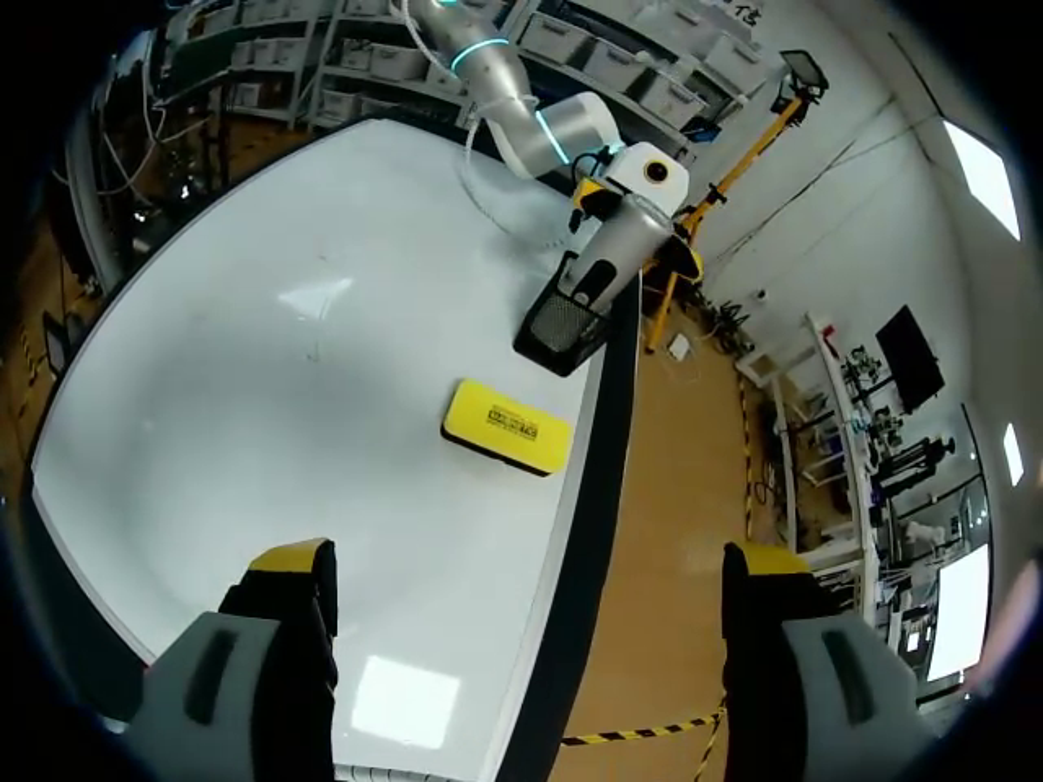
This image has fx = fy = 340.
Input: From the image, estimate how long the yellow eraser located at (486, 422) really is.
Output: 4.4 inches
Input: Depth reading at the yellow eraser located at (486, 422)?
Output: 11.3 inches
